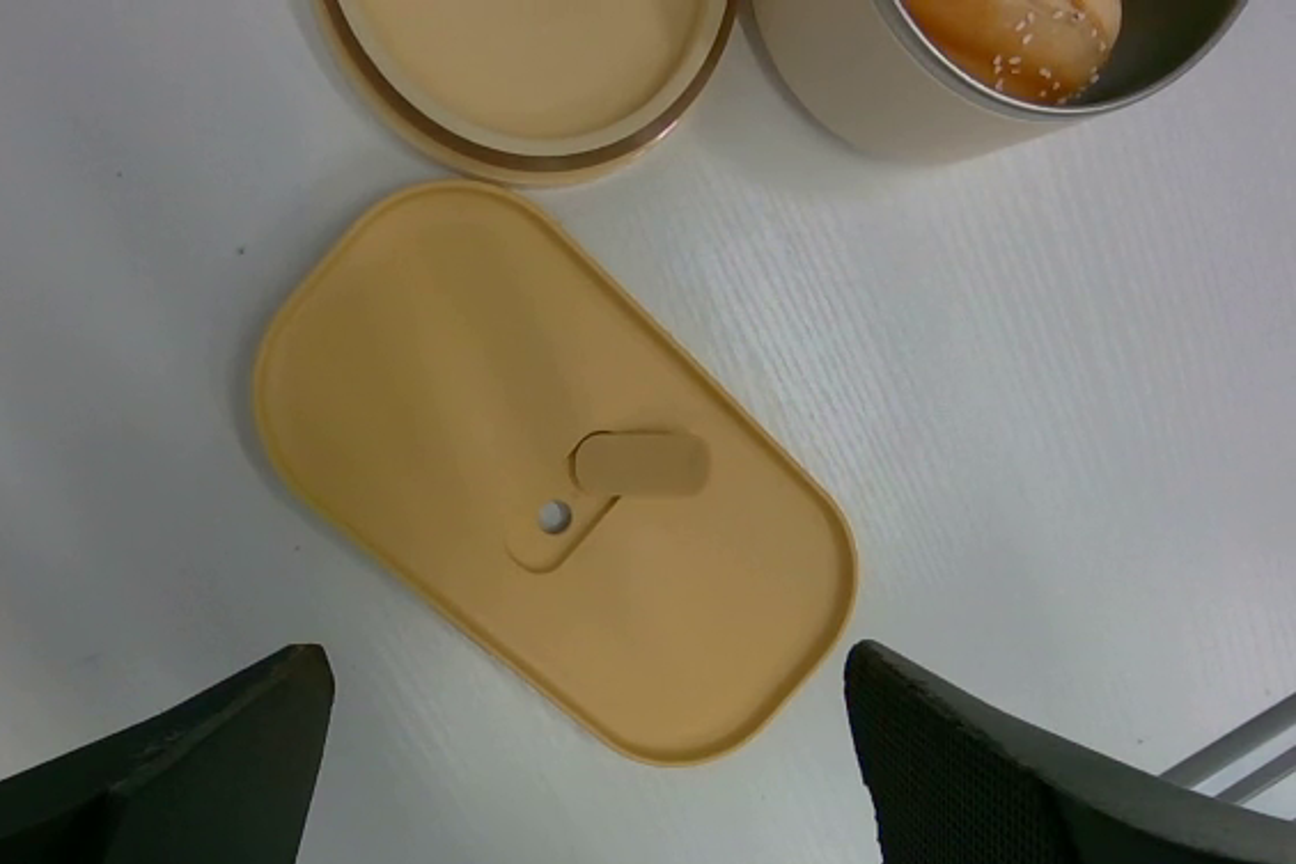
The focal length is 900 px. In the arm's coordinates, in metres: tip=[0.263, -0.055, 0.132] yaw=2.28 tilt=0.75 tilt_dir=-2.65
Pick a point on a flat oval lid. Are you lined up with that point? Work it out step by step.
Flat oval lid: at (517, 413)
Spot straight below the gripper: (508, 561)
Gap right in the picture ≈ 0.002 m
Gap up in the picture ≈ 0.043 m
Picture right, in the arm's axes = (cos(yaw), sin(yaw)) = (cos(2.28), sin(2.28)) = (-0.651, 0.759)
Picture up, in the arm's axes = (-sin(yaw), cos(yaw)) = (-0.759, -0.651)
Move = gap right × picture right + gap up × picture up = 0.002 × (-0.651, 0.759) + 0.043 × (-0.759, -0.651) = (-0.034, -0.026) m
Goal = tip + move = (0.263, -0.055) + (-0.034, -0.026) = (0.229, -0.081) m
Distance to move = √((-0.034)² + (-0.026)²) = 0.043 m
Lined up (within 0.02 m)? 0.043 ≥ 0.02, so no
